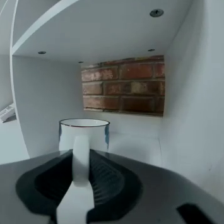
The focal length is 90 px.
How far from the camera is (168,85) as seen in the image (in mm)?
211

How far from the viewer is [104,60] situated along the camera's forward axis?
253mm

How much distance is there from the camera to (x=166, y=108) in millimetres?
234

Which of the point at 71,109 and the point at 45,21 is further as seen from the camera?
the point at 71,109

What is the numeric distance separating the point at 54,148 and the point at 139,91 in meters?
0.33

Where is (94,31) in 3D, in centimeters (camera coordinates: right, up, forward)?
(-1.7, 10.6, 10.1)

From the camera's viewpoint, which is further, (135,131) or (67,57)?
(135,131)

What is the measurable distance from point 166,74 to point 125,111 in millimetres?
206

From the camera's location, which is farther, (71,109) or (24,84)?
(71,109)

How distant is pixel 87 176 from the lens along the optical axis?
0.10 metres

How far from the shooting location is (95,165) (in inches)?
3.59

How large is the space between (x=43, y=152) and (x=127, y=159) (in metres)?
0.21

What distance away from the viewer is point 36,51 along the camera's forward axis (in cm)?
11.1

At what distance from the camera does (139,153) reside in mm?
235

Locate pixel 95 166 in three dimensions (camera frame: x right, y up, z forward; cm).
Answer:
(-1.4, -5.6, 9.1)

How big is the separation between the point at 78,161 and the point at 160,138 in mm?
245

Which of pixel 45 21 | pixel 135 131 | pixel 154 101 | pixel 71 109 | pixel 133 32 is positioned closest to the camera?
pixel 45 21

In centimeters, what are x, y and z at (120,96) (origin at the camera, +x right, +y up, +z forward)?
(3.5, 5.8, 37.7)

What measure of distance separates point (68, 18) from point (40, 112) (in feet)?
0.61

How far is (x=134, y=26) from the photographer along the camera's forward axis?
0.10 meters

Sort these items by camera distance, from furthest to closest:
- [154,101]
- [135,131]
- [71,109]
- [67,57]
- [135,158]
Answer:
[154,101], [135,131], [71,109], [135,158], [67,57]

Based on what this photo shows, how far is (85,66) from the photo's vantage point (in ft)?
1.25

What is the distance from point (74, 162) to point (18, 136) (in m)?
0.35
